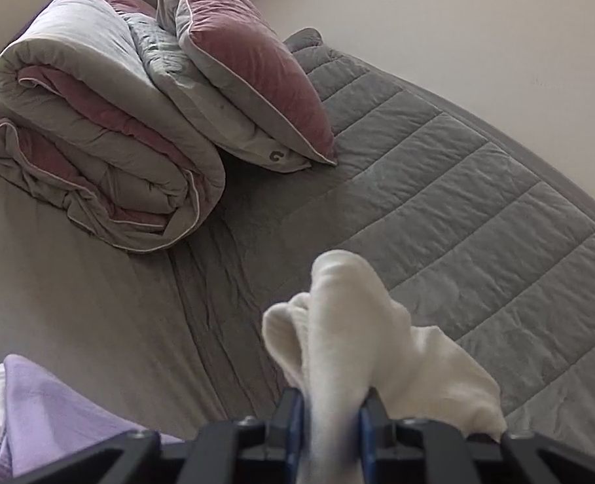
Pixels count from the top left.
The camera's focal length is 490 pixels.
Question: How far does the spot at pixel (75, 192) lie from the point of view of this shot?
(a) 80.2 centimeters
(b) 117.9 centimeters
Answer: (a) 80.2 centimeters

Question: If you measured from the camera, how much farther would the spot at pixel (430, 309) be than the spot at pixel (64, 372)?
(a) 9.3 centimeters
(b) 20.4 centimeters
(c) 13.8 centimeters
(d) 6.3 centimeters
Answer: (b) 20.4 centimeters

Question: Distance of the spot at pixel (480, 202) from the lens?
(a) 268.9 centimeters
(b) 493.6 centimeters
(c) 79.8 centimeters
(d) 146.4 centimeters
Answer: (c) 79.8 centimeters

